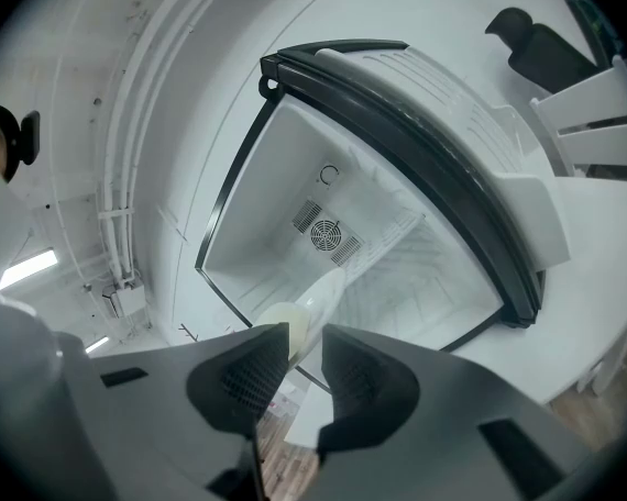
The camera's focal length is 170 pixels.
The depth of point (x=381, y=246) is 0.252 meters.
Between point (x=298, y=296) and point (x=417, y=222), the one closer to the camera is point (x=417, y=222).
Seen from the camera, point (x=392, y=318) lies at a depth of 0.357 meters.
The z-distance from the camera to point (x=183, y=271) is 1.584 meters.
